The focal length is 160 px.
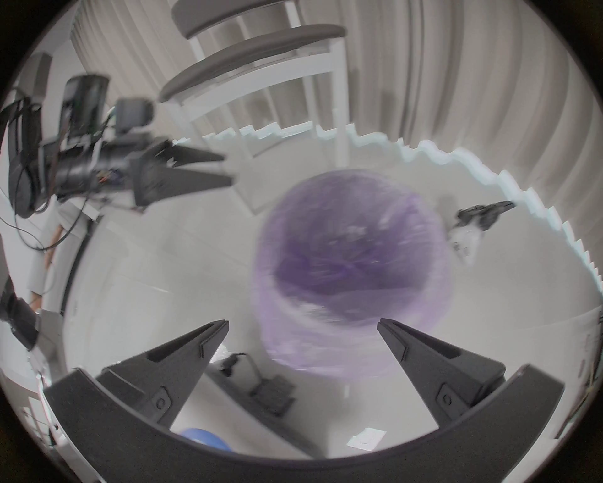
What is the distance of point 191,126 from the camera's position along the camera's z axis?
0.265 meters

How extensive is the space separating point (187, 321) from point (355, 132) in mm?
1045

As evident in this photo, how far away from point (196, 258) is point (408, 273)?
0.654m

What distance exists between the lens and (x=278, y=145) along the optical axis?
766 millimetres

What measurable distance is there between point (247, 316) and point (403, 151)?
2.747ft

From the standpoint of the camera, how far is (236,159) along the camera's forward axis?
81.1cm

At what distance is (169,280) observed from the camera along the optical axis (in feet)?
1.754

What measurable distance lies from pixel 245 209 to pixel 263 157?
323 millimetres

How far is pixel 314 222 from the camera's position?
10.54 inches

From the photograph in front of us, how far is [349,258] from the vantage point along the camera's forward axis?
0.294 m

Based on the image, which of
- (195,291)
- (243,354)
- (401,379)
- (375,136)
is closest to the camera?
(401,379)

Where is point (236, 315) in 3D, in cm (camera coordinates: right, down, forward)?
(-18.3, 20.5, 42.3)

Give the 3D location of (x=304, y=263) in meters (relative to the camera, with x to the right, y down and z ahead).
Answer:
(0.006, 0.032, 0.258)

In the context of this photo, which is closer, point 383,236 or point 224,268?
point 383,236

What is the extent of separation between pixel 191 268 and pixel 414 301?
66.4 centimetres

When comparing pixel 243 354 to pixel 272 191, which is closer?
pixel 243 354

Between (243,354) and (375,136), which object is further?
(375,136)

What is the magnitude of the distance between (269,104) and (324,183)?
813 mm

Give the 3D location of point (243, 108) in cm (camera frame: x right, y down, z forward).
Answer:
(-33.7, -78.6, 74.9)

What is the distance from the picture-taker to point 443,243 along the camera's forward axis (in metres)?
0.170

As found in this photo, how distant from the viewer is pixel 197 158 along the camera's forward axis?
0.185m

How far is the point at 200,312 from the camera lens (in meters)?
0.449

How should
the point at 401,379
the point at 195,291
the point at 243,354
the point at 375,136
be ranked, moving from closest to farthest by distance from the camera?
the point at 401,379
the point at 243,354
the point at 195,291
the point at 375,136
